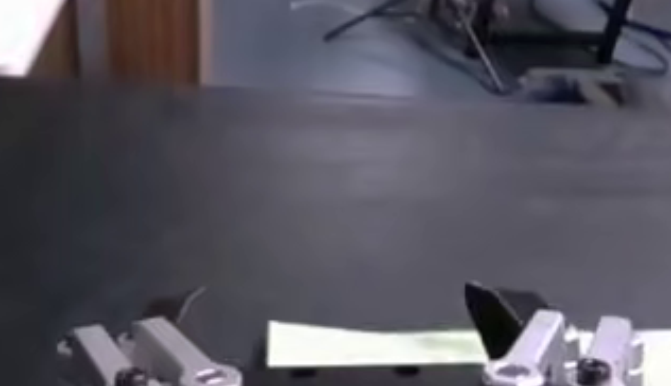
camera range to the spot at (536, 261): 0.372 m
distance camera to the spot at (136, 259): 0.337 m
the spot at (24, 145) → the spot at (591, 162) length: 0.350 m
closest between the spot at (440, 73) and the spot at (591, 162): The spot at (591, 162)
